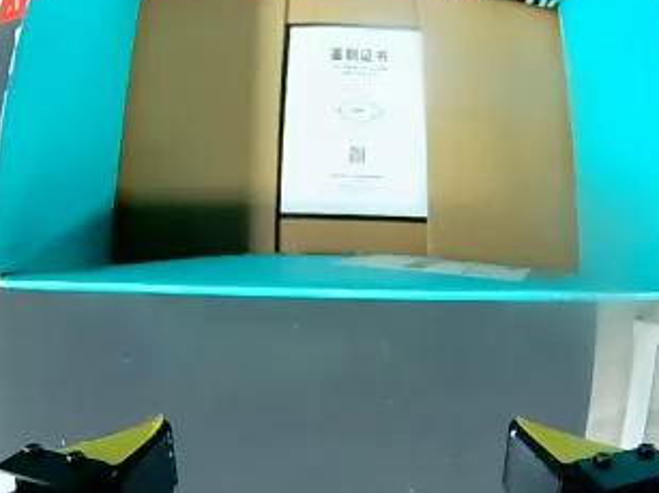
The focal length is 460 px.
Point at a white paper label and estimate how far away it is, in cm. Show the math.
Location: (353, 116)
Edges: (282, 123), (423, 123)
Span in pixels = 423 - 282 = 141 px
Physical span ≈ 11.3 cm
Depth = focal length · physical span / span in pixels = 460 · 11.3 / 141 = 36.9 cm
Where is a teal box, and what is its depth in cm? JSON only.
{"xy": [63, 127], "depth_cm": 25.2}
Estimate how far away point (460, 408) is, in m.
0.353
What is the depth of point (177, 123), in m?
0.343
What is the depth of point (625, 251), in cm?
28.4
